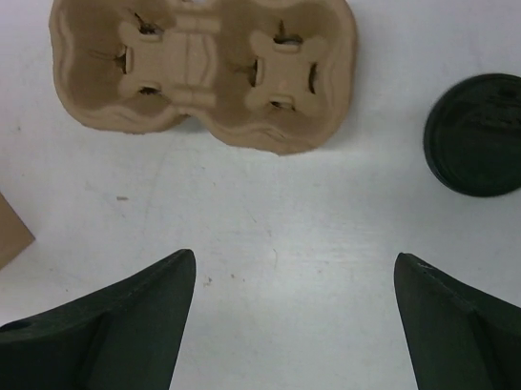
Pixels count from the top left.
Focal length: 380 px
How far from the tips of my gripper is the black lid at (x=489, y=137)?
1. 19.4 cm
2. 42.5 cm
3. 93.0 cm
4. 8.9 cm

1

